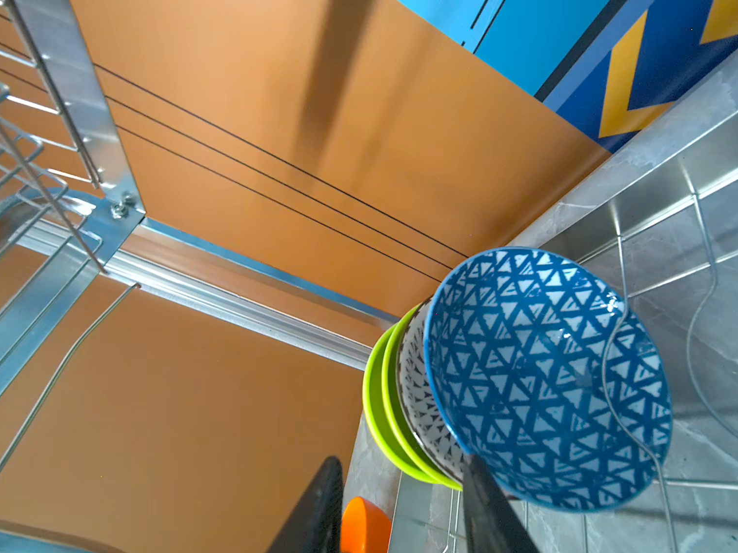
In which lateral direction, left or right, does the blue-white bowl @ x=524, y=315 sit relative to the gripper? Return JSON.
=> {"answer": "right"}
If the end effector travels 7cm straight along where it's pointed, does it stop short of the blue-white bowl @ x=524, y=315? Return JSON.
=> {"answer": true}
